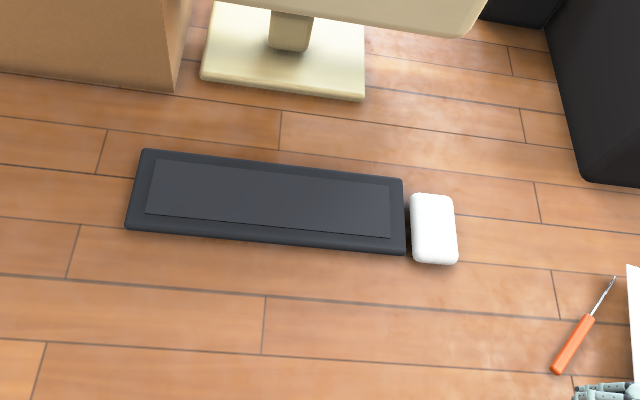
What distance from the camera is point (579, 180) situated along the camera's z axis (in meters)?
0.969

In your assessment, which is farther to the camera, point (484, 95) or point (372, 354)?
point (484, 95)

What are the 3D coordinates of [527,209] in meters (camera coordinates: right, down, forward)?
(0.393, 0.018, 0.915)

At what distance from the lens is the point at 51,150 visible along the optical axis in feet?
2.625

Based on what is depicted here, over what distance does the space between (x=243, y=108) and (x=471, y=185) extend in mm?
455

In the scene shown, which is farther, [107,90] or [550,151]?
[550,151]

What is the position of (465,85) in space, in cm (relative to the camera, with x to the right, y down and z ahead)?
(31.1, -24.5, 103.3)

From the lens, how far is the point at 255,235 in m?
0.776

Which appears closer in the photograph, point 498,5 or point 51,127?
point 51,127

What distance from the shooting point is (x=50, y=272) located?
0.713m

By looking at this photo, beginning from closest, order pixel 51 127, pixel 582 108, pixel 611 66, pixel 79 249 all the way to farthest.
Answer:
pixel 79 249 → pixel 51 127 → pixel 611 66 → pixel 582 108

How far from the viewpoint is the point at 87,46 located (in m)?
0.794

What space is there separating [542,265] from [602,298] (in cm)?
11.3

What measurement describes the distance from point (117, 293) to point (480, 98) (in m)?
0.793

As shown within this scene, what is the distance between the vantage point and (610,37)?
0.932 m

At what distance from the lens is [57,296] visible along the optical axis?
0.700 meters

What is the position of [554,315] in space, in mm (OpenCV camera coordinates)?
(401, 197, 825)

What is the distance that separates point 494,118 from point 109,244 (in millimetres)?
773

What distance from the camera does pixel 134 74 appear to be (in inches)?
33.51

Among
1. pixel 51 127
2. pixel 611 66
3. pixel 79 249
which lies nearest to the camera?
pixel 79 249

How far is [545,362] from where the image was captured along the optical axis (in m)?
0.784

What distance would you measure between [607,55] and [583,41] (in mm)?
92

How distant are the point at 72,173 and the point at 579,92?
3.233 ft
